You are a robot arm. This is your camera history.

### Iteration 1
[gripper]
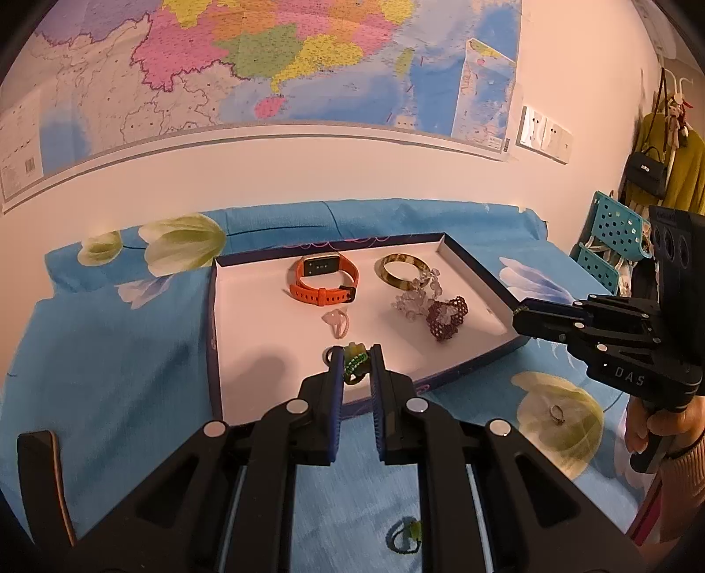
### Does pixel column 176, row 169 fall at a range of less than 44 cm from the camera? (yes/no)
yes

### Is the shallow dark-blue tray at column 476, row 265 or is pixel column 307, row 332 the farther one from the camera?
shallow dark-blue tray at column 476, row 265


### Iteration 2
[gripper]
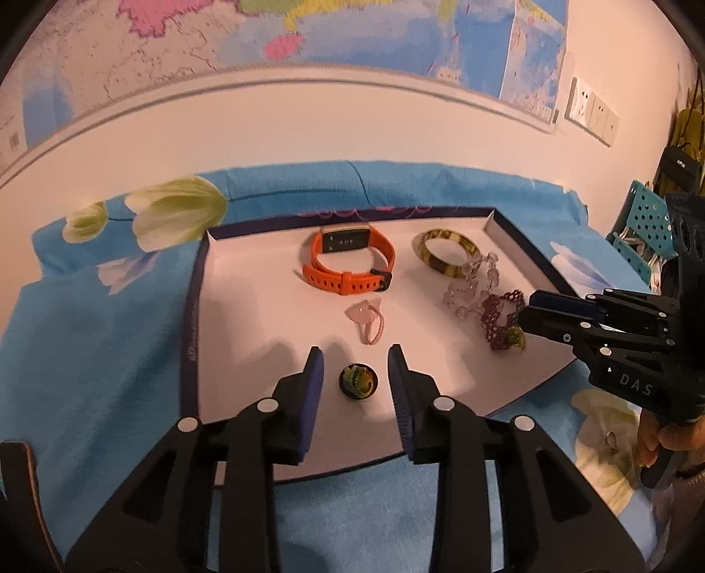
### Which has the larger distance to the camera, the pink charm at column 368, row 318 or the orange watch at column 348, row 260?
orange watch

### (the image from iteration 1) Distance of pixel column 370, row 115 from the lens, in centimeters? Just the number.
31.4

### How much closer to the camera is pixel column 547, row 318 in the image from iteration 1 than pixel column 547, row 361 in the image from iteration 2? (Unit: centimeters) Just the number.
2.3

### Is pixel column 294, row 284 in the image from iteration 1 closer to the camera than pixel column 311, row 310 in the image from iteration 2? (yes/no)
no

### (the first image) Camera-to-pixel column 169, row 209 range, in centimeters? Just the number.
28.8

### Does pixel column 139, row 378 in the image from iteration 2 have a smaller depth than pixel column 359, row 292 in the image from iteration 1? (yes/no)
yes

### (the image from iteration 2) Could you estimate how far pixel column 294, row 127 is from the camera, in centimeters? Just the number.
24.5

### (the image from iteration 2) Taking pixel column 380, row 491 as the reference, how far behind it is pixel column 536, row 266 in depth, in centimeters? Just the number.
12.1

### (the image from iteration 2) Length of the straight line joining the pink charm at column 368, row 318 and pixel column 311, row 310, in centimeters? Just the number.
3.9

